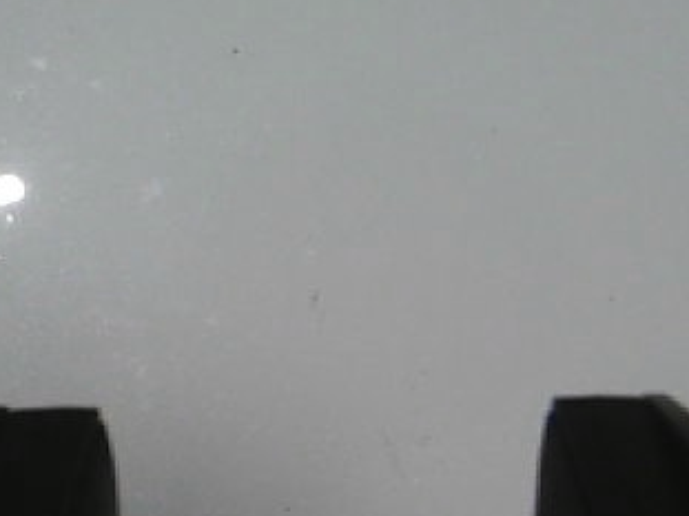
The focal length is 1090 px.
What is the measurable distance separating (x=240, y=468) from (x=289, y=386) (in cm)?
3.2

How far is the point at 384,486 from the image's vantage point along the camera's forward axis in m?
0.360

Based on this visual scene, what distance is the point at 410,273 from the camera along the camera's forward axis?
1.305 ft

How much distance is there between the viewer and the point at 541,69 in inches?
17.74

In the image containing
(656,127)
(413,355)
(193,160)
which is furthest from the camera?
(656,127)

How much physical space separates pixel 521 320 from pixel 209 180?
0.126 meters

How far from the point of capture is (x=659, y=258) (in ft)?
1.355

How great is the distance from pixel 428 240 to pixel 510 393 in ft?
0.209

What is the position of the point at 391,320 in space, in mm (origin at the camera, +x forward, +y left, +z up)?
(388, -16, -22)

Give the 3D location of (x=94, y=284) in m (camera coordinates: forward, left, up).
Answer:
(0.383, 0.088, -0.009)

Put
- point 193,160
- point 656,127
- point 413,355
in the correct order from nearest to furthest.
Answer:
1. point 413,355
2. point 193,160
3. point 656,127

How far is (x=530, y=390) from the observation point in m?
0.381

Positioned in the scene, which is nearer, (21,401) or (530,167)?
(21,401)

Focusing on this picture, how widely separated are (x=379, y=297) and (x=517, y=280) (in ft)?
0.169

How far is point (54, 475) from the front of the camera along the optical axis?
9.7 cm

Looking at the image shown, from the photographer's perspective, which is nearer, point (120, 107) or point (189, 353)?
point (189, 353)

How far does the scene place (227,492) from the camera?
353 mm

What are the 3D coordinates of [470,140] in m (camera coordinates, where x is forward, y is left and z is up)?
(0.429, -0.050, 0.046)

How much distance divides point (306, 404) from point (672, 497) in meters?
0.277

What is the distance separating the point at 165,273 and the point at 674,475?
302 mm

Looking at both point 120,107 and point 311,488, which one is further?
point 120,107

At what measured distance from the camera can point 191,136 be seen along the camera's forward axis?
417 millimetres

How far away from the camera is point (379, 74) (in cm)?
44.0
